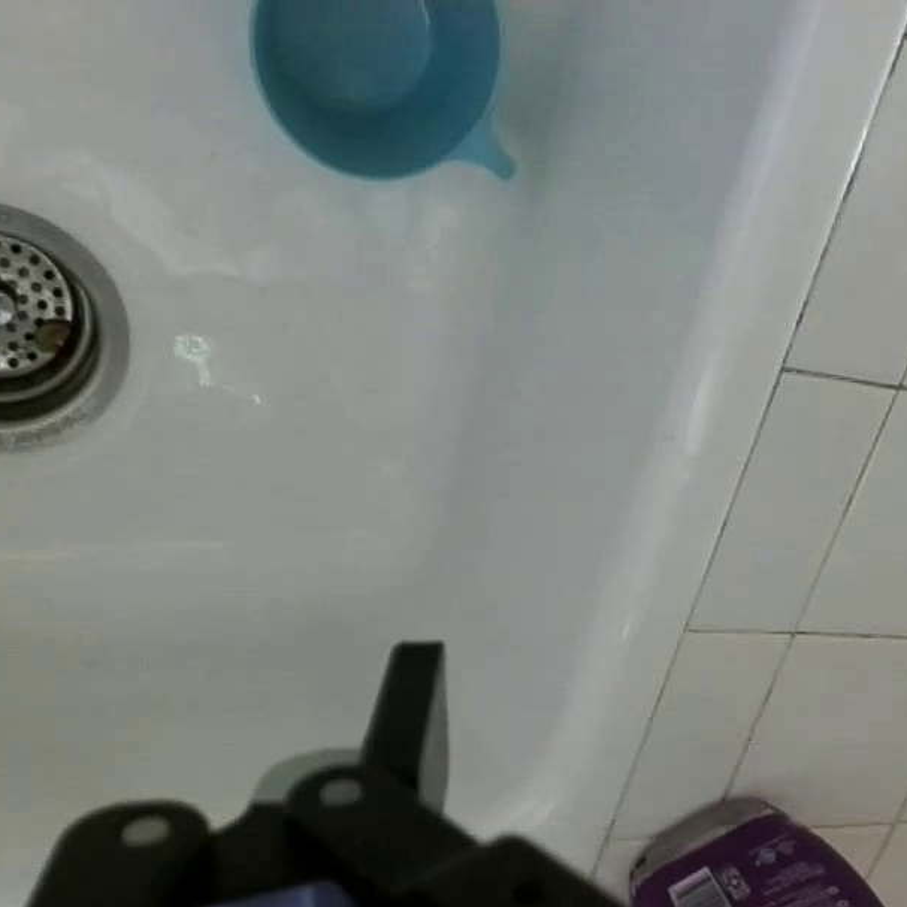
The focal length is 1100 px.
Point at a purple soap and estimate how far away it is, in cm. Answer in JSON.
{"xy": [735, 864], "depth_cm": 47.7}
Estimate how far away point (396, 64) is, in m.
0.469
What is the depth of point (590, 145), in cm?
45.3
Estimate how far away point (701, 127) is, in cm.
38.4
